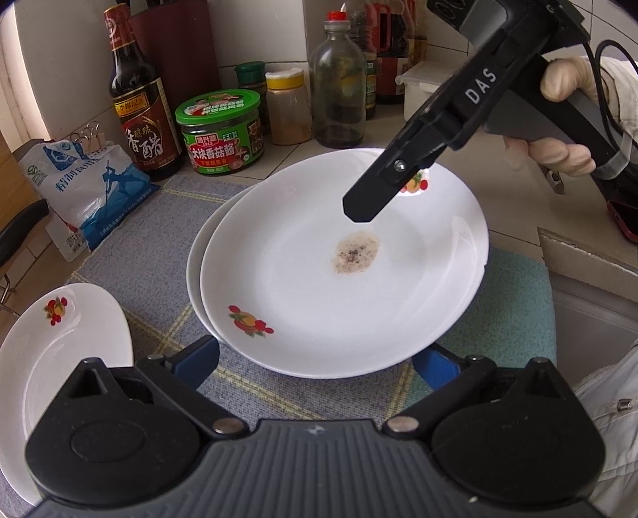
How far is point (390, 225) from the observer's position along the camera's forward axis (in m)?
0.21

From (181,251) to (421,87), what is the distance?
375mm

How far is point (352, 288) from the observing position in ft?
0.61

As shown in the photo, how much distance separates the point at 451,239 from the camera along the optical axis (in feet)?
0.55

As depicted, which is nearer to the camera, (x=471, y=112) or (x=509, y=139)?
(x=471, y=112)

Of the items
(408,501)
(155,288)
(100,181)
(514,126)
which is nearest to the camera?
(408,501)

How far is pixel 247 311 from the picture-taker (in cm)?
17.2

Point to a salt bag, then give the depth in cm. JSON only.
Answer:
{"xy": [88, 187], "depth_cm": 24.6}

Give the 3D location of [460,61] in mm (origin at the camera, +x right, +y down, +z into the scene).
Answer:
(354, -504, 534)

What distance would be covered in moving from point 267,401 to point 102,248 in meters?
0.24

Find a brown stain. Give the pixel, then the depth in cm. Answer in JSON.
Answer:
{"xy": [357, 253], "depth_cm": 20.3}

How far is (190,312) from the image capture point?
0.20 metres

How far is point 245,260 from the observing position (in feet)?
0.65

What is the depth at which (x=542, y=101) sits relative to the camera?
116 mm

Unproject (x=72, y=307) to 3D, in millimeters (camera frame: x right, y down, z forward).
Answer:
(-204, 34, 186)

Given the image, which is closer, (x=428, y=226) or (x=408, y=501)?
(x=408, y=501)

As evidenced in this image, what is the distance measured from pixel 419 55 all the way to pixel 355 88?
369 mm

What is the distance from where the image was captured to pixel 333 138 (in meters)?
0.34

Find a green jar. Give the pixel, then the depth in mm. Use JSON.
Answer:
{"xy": [221, 132], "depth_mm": 287}

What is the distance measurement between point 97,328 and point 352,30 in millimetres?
446

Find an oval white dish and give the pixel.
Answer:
(60,351)
